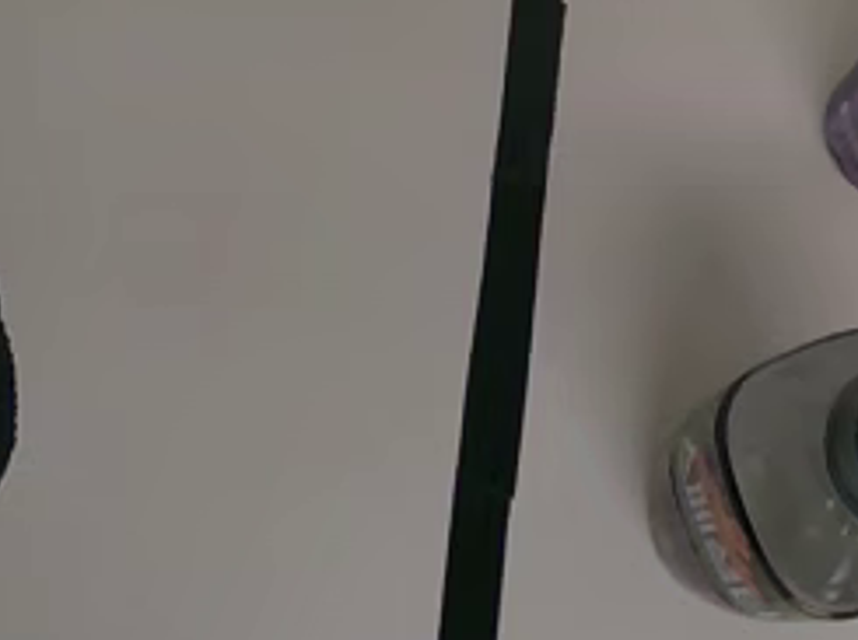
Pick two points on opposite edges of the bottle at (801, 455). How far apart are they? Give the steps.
Actual size ≈ 6.5 cm
Endpoints: (777, 358), (842, 620)
Size in the image = sqrt((842 - 777)^2 + (620 - 358)^2) = 270 px
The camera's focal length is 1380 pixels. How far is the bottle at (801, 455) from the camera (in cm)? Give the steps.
Depth = focal length * actual size / size in the image = 1380 * 6.5 / 270 = 33.2 cm
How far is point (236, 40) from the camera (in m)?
0.480
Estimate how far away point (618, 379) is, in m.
0.461
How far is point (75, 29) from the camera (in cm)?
47.3
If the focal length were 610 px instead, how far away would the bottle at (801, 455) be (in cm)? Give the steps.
Depth = focal length * actual size / size in the image = 610 * 6.5 / 270 = 14.7 cm
